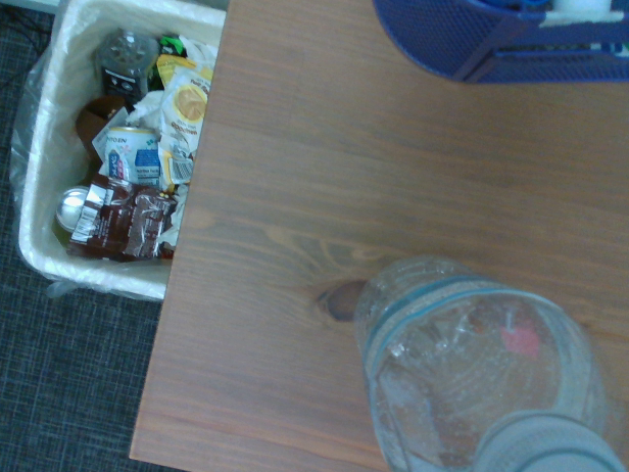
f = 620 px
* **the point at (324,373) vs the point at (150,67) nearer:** the point at (324,373)
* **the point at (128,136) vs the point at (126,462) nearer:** the point at (128,136)
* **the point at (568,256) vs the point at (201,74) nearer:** the point at (568,256)
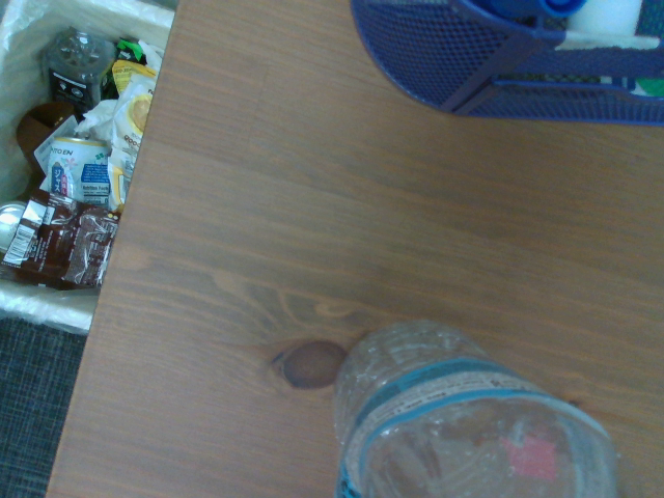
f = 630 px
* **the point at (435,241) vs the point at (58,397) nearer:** the point at (435,241)
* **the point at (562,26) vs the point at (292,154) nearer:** the point at (562,26)
